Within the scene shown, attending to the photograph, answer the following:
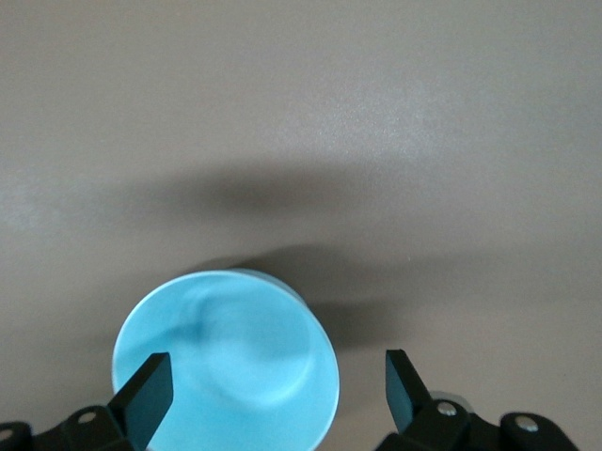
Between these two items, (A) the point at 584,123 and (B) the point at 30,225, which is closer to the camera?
(A) the point at 584,123

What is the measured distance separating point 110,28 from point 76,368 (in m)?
0.221

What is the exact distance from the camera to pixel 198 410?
23.3cm

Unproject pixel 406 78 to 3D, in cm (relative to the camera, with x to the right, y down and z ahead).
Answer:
(5.9, -8.4, 20.5)

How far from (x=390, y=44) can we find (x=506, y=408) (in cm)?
23.7

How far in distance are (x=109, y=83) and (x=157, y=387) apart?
0.177 m

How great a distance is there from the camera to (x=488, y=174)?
21.1 cm

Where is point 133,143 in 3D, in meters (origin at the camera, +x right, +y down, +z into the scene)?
(-0.103, -0.051, 0.220)

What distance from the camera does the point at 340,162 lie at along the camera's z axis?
0.215m

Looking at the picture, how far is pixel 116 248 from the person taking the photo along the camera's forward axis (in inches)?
9.10

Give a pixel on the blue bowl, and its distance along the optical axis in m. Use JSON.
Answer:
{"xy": [226, 363], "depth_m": 0.239}

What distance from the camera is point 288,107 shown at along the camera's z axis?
21.1 cm

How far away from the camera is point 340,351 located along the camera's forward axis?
23.5cm

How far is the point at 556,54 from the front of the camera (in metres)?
0.199

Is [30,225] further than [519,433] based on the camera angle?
Yes

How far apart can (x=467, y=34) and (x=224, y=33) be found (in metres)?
0.137

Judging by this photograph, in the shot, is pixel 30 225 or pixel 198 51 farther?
pixel 30 225

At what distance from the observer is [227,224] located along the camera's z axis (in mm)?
224
